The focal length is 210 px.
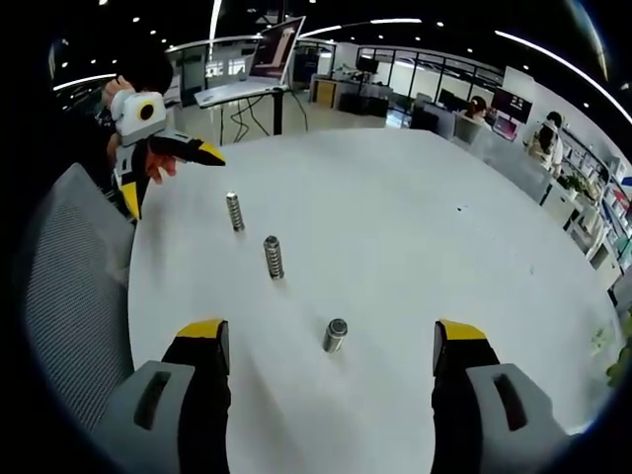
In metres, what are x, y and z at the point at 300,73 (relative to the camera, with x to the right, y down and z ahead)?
(-0.549, -3.746, 3.816)

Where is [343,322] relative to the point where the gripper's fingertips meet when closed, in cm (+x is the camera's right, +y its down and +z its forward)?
(1.0, 0.3, 1.7)

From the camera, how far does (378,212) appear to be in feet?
1.104

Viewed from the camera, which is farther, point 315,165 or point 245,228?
point 315,165

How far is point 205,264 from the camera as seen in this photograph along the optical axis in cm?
23.0

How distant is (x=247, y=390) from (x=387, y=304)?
0.553ft

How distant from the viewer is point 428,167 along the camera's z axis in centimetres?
52.6

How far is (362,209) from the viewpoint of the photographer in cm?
33.8

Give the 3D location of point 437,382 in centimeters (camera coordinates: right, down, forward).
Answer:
(5.4, 7.0, 6.9)

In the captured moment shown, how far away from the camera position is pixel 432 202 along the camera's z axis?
0.382 metres

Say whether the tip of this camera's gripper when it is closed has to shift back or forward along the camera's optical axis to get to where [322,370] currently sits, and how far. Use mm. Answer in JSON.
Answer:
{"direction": "forward", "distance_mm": 33}

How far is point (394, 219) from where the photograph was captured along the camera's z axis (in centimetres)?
32.7

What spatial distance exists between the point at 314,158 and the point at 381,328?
39.7 cm

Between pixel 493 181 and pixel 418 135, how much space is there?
387mm

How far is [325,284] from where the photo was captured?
0.228 metres

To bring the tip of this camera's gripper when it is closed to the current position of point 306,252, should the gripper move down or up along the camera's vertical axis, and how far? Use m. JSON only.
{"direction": "up", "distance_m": 0.039}

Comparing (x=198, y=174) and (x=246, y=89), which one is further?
(x=246, y=89)

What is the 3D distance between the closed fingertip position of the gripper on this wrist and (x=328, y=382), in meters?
0.074

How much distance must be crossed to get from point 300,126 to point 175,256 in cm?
287.1

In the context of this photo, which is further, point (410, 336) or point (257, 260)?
point (257, 260)

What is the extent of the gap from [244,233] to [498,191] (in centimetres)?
75.4

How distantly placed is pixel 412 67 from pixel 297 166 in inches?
191.44

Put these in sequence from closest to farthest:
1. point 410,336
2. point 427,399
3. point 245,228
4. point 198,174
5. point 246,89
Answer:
point 427,399
point 410,336
point 245,228
point 198,174
point 246,89

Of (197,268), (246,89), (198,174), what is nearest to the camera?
(197,268)

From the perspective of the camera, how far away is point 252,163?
0.434 m

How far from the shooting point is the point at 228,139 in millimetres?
2036

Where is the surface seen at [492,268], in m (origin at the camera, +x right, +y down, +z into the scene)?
(0.282, 0.057, 0.265)
